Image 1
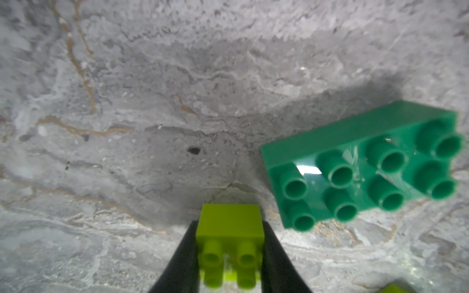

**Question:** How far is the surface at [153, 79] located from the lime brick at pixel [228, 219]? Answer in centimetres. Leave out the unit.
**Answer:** 7.0

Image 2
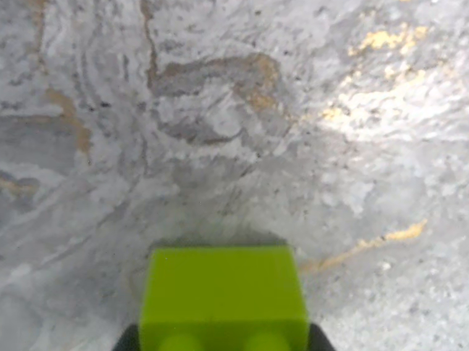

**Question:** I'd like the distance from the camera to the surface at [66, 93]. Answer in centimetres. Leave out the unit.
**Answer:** 7.9

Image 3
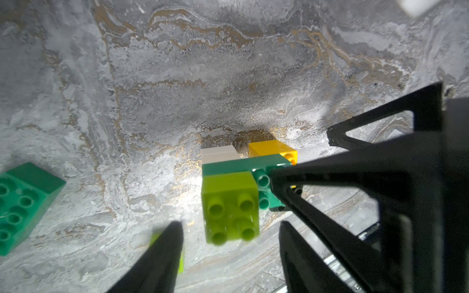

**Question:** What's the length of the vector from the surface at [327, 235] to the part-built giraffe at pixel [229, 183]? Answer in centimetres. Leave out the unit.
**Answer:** 5.4

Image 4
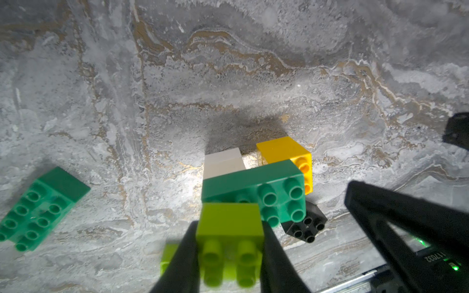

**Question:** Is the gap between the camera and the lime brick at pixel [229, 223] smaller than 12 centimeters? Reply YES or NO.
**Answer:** YES

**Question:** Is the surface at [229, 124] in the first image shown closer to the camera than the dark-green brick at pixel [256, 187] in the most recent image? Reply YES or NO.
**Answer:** YES

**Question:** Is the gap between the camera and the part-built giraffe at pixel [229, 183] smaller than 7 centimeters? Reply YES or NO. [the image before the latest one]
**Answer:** NO

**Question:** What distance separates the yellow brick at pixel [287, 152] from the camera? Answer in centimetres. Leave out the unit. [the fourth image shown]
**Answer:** 12.9

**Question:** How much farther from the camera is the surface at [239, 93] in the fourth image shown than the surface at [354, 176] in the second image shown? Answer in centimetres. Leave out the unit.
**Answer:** 4.4

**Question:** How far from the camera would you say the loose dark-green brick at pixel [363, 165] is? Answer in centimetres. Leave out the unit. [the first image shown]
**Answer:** 6.1

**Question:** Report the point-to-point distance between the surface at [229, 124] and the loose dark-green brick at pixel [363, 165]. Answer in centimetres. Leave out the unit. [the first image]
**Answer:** 5.4

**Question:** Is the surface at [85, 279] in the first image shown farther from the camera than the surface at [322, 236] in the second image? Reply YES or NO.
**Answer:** YES

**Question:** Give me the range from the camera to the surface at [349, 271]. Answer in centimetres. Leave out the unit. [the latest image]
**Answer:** 22.2

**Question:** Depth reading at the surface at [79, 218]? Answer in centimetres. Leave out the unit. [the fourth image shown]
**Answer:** 15.7

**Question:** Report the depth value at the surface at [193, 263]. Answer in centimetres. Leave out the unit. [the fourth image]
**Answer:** 6.9

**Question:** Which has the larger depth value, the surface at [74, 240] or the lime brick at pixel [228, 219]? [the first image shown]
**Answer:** surface at [74, 240]

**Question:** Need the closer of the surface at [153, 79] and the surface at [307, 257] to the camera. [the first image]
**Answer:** surface at [153, 79]

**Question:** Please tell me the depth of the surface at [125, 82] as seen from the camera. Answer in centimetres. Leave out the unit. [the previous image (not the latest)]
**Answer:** 13.5

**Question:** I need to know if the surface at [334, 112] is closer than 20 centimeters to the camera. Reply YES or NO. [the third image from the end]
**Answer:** YES

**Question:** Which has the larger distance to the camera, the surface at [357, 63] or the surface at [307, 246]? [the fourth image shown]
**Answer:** surface at [307, 246]

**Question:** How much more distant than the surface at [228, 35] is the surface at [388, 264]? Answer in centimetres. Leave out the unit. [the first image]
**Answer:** 4.3

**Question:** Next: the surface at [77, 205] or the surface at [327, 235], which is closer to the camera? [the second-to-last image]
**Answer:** surface at [327, 235]

